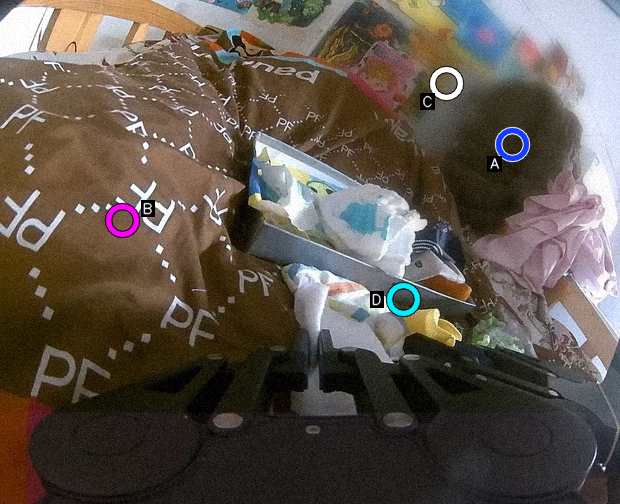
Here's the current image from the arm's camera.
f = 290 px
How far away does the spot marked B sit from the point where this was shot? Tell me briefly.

4.9 inches or so.

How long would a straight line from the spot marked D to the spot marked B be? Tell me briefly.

Just about 11.7 inches.

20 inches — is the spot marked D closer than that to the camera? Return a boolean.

True

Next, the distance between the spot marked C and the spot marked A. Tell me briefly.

Looks like 18.0 inches.

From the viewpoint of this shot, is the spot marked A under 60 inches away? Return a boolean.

True

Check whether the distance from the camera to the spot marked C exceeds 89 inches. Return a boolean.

False

